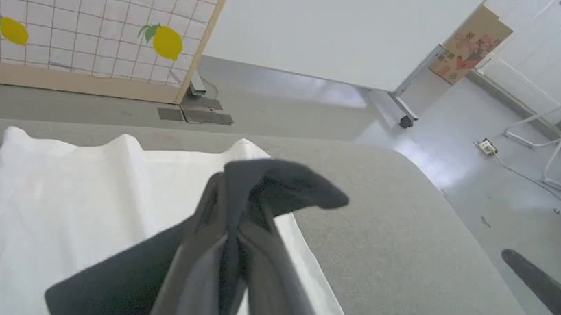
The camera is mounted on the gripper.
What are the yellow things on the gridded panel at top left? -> lemon designs
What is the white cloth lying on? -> The white cloth is lying on the grey table.
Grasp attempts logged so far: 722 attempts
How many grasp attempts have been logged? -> 722 attempts
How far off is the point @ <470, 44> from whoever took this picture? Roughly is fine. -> around 8 ft
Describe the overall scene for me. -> A grey table with a rounded corner has a white cloth spread over part of it, and a blurry dark gripper-like shape is in the foreground. Behind it are a white gridded panel with yellow lemon designs and a plain white panel standing on a shiny grey floor. A cable and some white tubular legs are visible off to the right.
